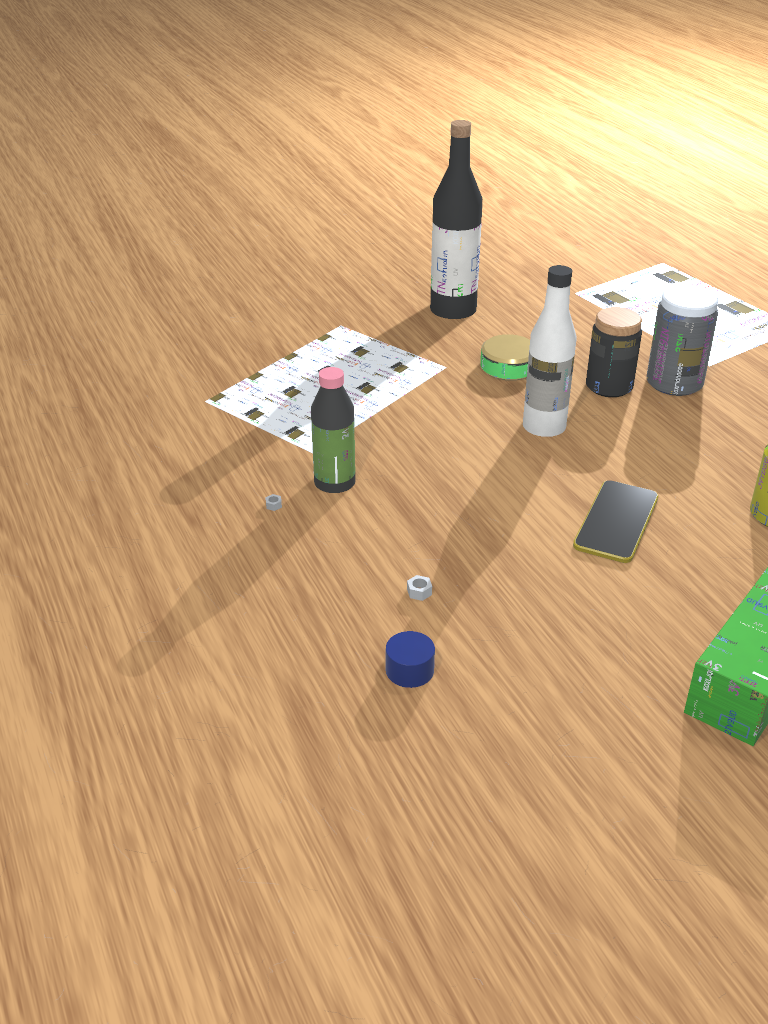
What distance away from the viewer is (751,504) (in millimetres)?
1373

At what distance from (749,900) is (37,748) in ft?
2.20

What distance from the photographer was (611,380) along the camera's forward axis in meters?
1.58

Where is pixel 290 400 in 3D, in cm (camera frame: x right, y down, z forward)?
(-13.4, -16.0, 159.4)

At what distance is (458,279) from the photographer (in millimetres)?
1751

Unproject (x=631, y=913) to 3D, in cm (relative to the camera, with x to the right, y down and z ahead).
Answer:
(20.9, 33.9, 93.9)

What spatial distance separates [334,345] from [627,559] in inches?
25.10

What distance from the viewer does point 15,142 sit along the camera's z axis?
8.058 ft

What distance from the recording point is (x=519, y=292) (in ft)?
6.13

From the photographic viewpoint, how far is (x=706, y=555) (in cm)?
131.7

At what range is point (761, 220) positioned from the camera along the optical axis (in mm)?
2112

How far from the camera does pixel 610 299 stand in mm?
1848

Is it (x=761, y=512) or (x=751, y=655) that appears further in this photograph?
(x=761, y=512)

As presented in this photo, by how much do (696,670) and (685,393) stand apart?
2.042ft

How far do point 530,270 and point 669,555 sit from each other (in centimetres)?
78.4

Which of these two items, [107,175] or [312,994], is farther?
[107,175]

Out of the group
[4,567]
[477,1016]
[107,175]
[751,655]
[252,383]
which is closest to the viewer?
[477,1016]
